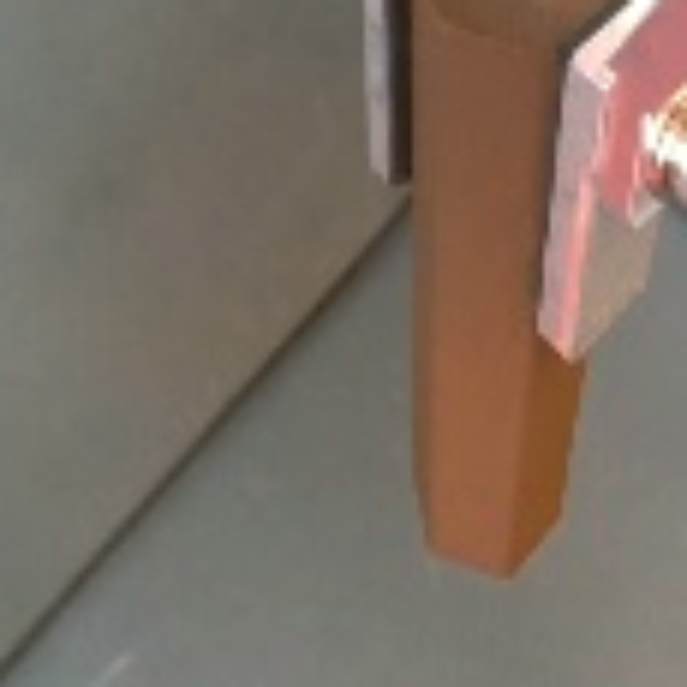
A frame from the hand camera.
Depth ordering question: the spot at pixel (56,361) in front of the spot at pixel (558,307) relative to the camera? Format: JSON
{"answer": false}
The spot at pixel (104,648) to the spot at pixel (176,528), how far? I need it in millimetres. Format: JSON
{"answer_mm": 41}
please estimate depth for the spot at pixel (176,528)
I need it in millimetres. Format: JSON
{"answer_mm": 360}
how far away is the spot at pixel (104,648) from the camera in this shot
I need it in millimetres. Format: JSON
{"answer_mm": 342}
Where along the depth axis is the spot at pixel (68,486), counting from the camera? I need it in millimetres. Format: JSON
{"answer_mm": 346}
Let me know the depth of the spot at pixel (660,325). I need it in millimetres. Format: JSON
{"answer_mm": 379}
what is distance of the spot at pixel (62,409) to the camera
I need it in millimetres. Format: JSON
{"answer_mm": 345}
